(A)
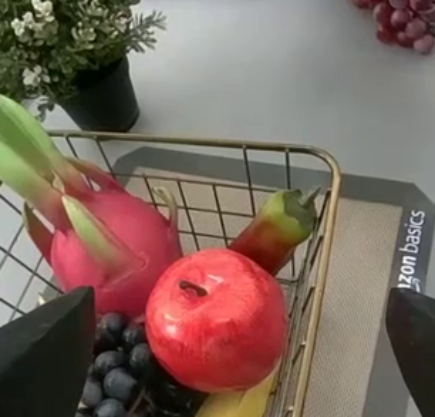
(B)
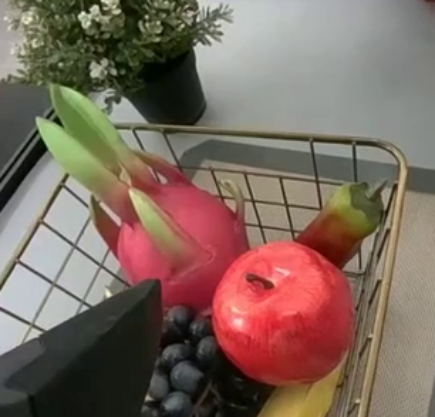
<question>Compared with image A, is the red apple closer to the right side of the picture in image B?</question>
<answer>yes</answer>
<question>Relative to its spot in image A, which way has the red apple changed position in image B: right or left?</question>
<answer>right</answer>
